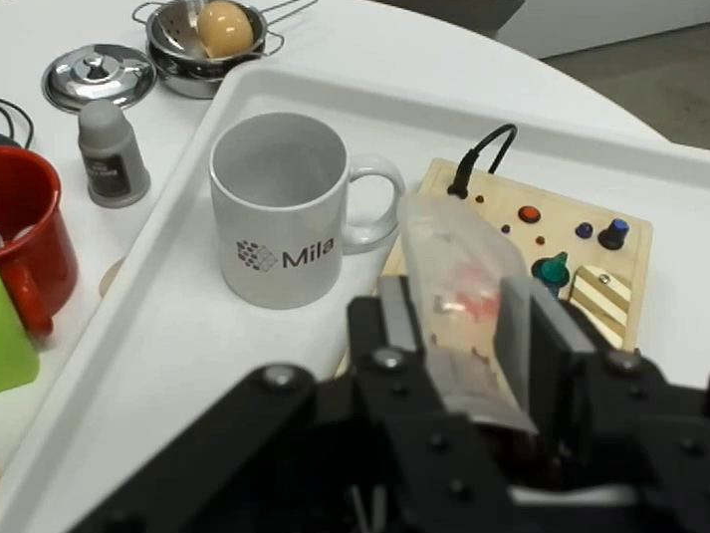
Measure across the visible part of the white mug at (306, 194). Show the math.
Physical size ≈ 11.6 cm
Edge pixels: (298, 114), (318, 299)
Size in pixels = √((318 − 298)² + (299 − 114)²) = 186 px
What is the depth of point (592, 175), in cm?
55.4
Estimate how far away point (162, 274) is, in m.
0.485
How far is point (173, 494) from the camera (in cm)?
9.4
